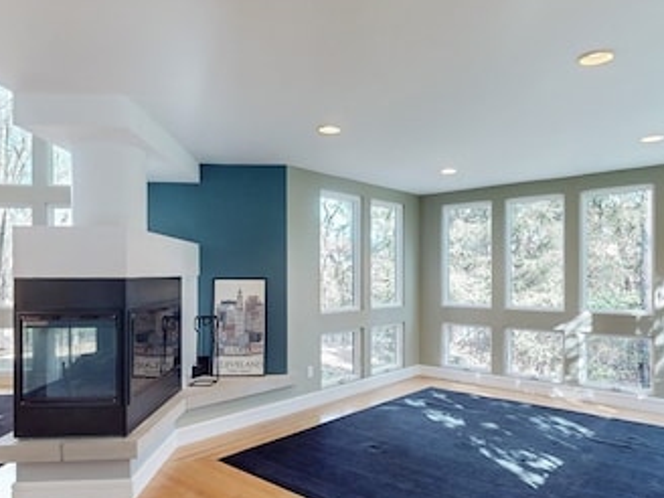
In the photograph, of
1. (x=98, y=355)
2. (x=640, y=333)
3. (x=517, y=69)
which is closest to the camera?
(x=517, y=69)

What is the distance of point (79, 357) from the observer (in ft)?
10.2

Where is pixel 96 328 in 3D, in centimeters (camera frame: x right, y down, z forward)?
(-153, 54, 311)

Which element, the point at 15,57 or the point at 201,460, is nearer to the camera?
the point at 15,57

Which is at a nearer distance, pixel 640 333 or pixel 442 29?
pixel 442 29

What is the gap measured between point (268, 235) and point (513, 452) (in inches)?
122

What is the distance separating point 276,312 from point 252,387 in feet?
2.73

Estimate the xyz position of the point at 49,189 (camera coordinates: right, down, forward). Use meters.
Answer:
(-3.72, -0.76, 6.44)

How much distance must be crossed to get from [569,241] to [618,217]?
57 cm

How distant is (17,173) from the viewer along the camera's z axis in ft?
21.4

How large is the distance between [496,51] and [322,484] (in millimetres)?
2887

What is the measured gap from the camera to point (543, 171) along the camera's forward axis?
5148mm

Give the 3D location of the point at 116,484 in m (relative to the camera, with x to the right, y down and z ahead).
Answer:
(-1.38, 1.54, 3.00)

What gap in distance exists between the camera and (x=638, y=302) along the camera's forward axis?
4.91m

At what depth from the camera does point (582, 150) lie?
428 centimetres

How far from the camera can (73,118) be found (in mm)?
3142

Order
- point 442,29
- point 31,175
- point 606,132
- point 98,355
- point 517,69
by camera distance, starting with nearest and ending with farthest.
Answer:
point 442,29 < point 517,69 < point 98,355 < point 606,132 < point 31,175

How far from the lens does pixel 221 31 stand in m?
2.28

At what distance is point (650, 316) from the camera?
15.7 ft

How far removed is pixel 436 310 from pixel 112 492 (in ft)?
15.4

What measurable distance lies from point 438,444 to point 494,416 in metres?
1.08

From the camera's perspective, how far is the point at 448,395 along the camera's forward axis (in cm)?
547

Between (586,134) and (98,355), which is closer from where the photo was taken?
(98,355)
